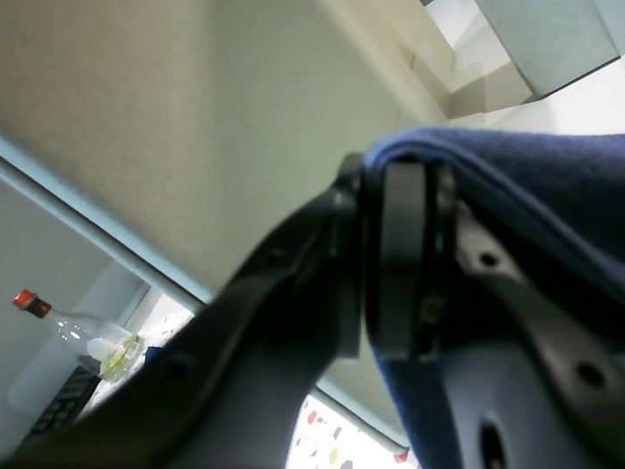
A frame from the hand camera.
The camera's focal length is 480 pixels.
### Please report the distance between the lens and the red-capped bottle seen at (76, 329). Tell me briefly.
About 92.5 centimetres.

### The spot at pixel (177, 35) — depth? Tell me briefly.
The camera is 33.6 centimetres from the spot at pixel (177, 35).

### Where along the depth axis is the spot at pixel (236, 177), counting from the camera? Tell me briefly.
The depth is 33.1 centimetres.

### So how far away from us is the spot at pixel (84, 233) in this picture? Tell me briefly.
Somewhere near 26.6 centimetres.

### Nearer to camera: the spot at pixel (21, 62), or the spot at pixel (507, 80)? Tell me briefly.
Looks like the spot at pixel (21, 62).

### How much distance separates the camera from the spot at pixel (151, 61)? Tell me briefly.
I'd say 31.2 centimetres.

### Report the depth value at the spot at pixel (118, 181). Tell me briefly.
Depth: 26.8 centimetres.

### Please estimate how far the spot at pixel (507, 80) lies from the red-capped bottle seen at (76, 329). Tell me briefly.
Just about 83.6 centimetres.

